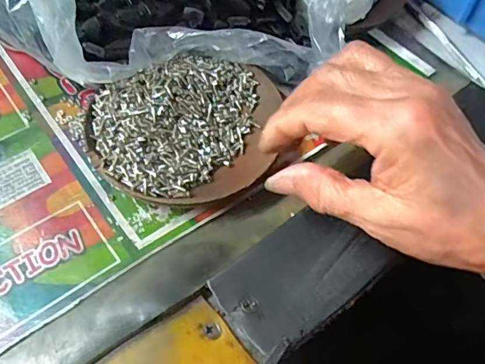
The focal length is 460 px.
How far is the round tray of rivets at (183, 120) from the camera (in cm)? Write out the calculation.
Endpoints: (88, 101), (282, 101)
True size ≈ 11.4 cm
Apparent size = 282 - 88 = 194 px
Distance = focal length · true size / apparent size = 460 · 11.4 / 194 = 27.0 cm
